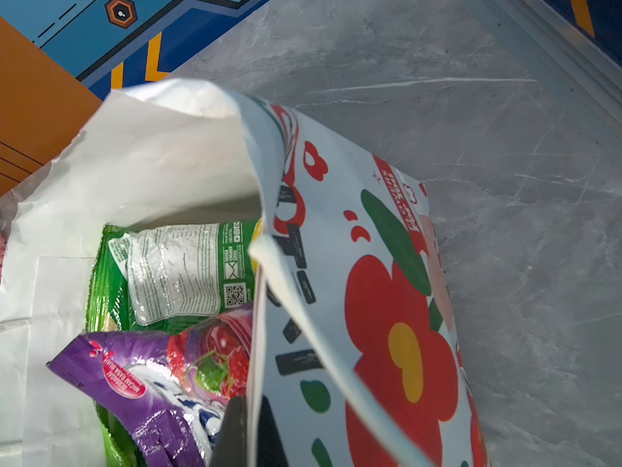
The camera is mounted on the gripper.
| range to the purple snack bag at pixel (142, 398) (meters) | 0.17 |
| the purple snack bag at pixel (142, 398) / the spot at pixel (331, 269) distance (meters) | 0.12 |
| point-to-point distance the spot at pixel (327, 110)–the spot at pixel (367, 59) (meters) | 0.08 |
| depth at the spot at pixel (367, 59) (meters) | 0.43 |
